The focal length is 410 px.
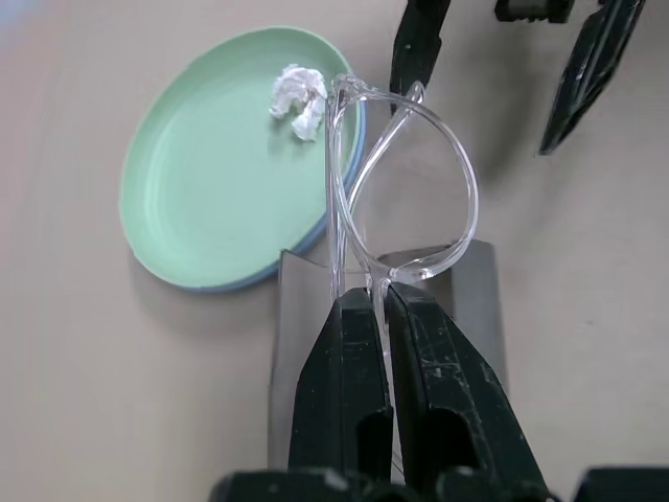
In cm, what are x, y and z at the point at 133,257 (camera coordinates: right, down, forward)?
(-15.7, 0.4, 32.2)

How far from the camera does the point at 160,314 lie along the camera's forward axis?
297 millimetres

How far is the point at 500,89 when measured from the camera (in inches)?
9.46

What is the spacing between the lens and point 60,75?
473 millimetres

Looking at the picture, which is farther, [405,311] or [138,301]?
[138,301]

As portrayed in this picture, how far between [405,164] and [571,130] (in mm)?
101

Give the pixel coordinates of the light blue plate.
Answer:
(298, 248)

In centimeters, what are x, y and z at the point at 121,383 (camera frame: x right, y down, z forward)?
(-15.4, 9.4, 29.5)

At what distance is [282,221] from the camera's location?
10.63 inches

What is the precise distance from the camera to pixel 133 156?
33.0 centimetres

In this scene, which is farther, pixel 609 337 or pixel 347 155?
pixel 347 155

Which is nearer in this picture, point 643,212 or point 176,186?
point 643,212

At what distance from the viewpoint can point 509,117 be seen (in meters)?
0.234

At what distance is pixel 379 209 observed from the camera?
0.251 meters

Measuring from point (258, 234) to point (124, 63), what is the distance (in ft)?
0.944

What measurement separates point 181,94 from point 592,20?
29.7 centimetres

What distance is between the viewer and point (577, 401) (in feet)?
0.610

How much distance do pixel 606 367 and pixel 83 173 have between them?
0.436 m
